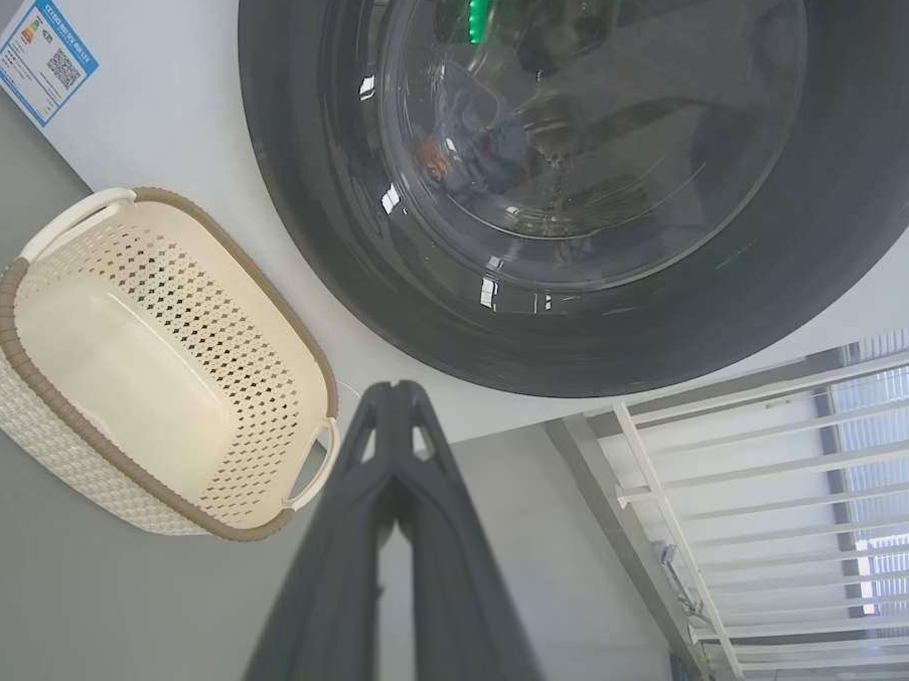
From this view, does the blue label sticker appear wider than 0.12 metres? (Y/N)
N

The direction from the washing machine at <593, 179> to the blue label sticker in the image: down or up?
Up

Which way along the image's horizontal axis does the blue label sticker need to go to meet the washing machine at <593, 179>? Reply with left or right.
Right

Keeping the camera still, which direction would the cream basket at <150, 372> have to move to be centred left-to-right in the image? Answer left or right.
Right

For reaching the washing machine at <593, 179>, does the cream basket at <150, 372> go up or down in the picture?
Up

